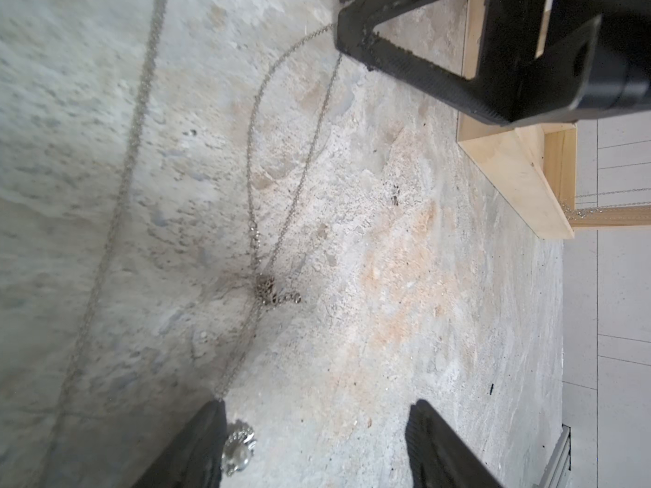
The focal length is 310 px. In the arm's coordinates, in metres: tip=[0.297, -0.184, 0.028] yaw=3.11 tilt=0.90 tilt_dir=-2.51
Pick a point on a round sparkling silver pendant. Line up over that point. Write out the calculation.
Round sparkling silver pendant: at (238, 443)
Spot straight below the gripper: (269, 386)
Gap right in the image ≈ -0.013 m
Gap up in the image ≈ -0.013 m
Image right, in the arm's axes = (cos(yaw), sin(yaw)) = (cos(3.11), sin(3.11)) = (-1.000, 0.032)
Image up, in the arm's axes = (-sin(yaw), cos(yaw)) = (-0.032, -1.000)
Move = gap right * image right + gap up * image up = -0.013 * (-1.000, 0.032) + (-0.013) * (-0.032, -1.000) = (0.013, 0.013) m
Goal = tip + move = (0.297, -0.184) + (0.013, 0.013) = (0.310, -0.171) m
Length of the move = sqrt(0.013^2 + 0.013^2) = 0.018 m
Already lined up (within 0.02 m)? 0.018 < 0.02, so yes
